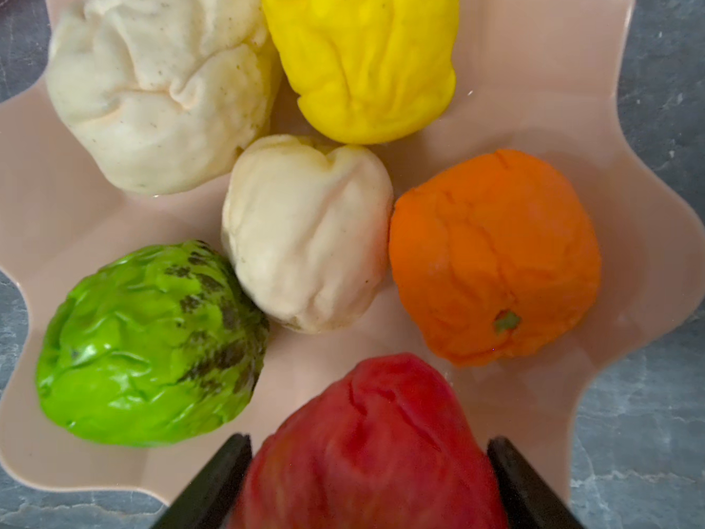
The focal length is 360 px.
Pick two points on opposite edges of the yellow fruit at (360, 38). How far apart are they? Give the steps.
Actual span: about 5.5 cm
Opposite edges: (273, 38), (455, 38)
Apparent span = 455 - 273 = 182 px
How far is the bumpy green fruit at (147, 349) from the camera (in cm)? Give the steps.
Actual span: about 5.9 cm
Opposite edges: (106, 266), (191, 437)
Apparent span = sqrt((191 - 106)^2 + (437 - 266)^2) = 191 px
Distance from the camera = focal length * actual span / apparent span = 360 * 5.9 / 191 = 11.1 cm
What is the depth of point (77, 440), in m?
0.13
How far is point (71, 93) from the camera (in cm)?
10.2
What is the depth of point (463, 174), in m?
0.11
